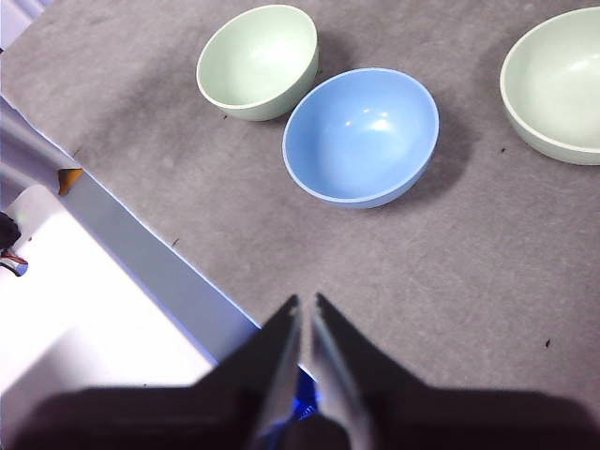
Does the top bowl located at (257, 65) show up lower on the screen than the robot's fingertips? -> No
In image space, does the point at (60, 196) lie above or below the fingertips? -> Above
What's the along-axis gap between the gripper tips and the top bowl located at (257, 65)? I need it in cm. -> 41.2 cm
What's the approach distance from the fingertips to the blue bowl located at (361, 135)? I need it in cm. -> 30.7 cm
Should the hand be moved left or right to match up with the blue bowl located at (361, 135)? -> Right
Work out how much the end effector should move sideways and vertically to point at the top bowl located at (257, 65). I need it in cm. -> Left: 5.7 cm, up: 6.6 cm
